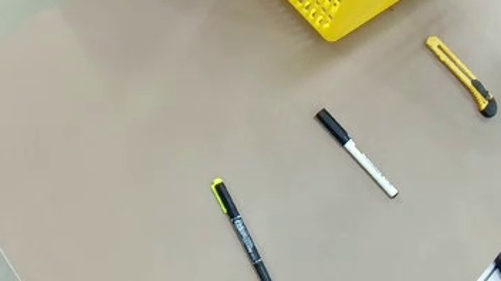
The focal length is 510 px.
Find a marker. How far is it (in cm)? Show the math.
Location: (327, 119)
Edge pixels: (319, 111), (396, 194)
Apparent span = sqrt((396 - 319)**2 + (194 - 111)**2) = 113 px
Actual span ~ 13.7 cm
Distance from the camera = focal length * actual span / apparent span = 510 * 13.7 / 113 = 61.8 cm
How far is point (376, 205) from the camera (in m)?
0.582
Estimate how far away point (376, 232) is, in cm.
57.2
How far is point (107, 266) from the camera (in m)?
0.519
